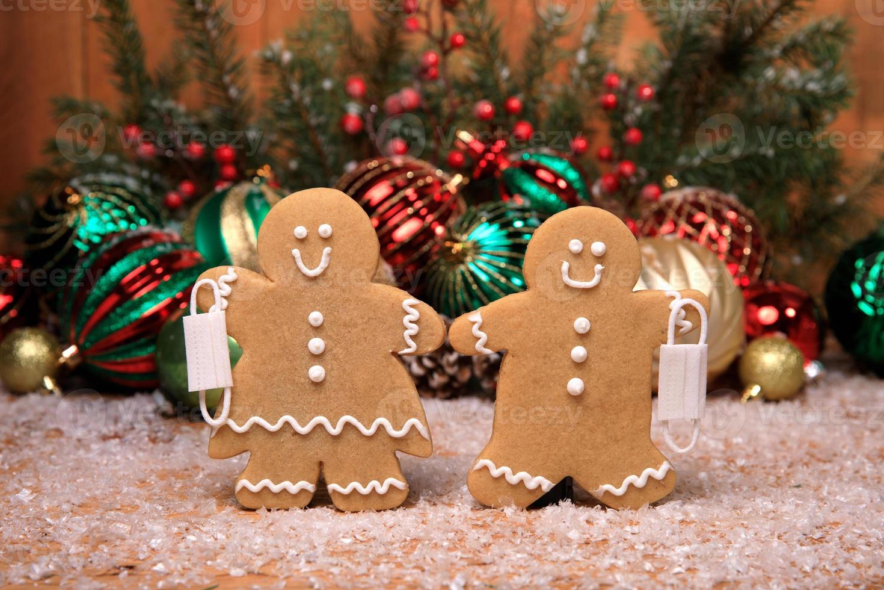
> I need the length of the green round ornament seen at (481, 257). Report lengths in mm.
58 millimeters
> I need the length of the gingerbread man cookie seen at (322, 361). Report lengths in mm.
110 millimeters
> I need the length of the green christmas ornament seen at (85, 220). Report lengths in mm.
65 millimeters
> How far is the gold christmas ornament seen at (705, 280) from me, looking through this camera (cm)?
56.0 centimeters
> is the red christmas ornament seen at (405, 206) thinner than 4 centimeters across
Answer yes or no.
no
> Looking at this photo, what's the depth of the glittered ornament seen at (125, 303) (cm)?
55.5 centimeters
